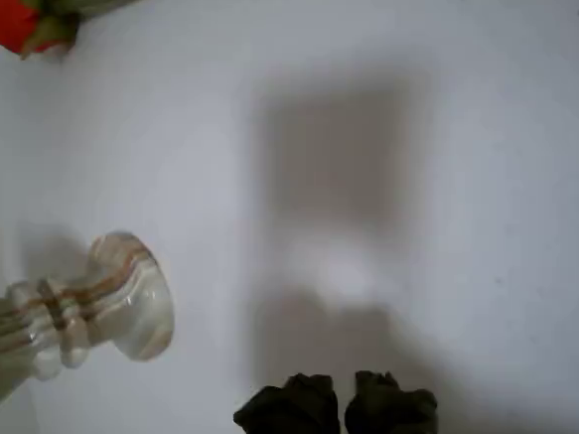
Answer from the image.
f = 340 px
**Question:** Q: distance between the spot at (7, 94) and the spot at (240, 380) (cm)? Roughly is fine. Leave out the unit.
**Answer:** 23

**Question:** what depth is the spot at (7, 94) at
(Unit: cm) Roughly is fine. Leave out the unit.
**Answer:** 21

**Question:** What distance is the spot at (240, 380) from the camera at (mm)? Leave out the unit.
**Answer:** 137

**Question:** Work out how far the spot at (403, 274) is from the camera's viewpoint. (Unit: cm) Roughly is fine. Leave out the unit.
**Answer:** 9

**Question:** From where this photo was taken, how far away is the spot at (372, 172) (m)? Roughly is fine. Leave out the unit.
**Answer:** 0.09

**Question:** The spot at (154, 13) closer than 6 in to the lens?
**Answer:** Yep

